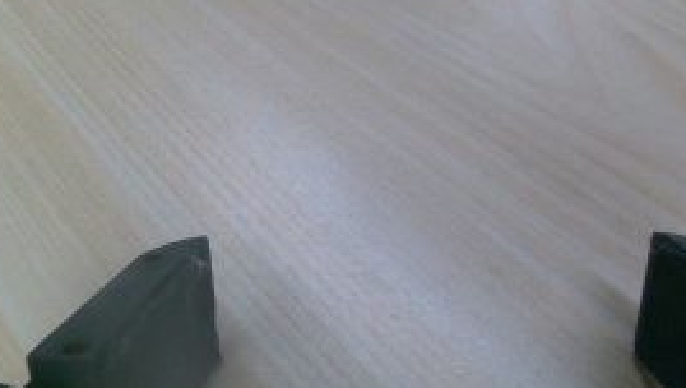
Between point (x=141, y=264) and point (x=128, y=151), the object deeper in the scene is point (x=128, y=151).
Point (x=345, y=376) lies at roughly 4 in from the camera.
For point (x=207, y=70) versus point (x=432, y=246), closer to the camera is point (x=432, y=246).
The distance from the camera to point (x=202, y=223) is 5 in.
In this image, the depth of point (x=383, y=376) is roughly 4 in.
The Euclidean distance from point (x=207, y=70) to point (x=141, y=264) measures 3 in.
